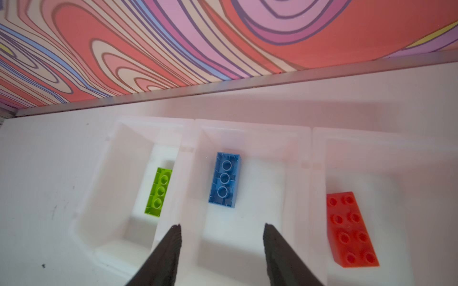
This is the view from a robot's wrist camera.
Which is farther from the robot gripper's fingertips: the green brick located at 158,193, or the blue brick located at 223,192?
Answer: green brick
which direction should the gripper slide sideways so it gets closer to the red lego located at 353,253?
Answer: right
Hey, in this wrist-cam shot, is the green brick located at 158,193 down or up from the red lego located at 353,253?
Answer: up
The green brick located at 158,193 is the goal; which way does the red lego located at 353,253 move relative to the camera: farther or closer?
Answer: farther
